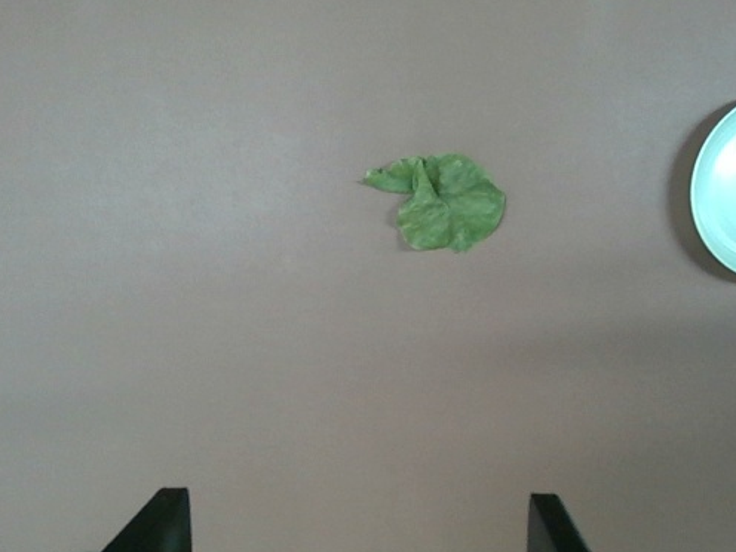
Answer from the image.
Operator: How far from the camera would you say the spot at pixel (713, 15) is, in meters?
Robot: approximately 0.580 m
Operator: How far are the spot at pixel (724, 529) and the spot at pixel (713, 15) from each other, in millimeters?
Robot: approximately 569 mm
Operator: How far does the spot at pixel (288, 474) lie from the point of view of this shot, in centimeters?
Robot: approximately 66.3 cm
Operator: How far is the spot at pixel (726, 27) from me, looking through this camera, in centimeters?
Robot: approximately 58.0 cm
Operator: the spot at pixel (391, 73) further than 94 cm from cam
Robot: no
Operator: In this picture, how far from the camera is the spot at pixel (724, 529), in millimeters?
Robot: approximately 635 mm
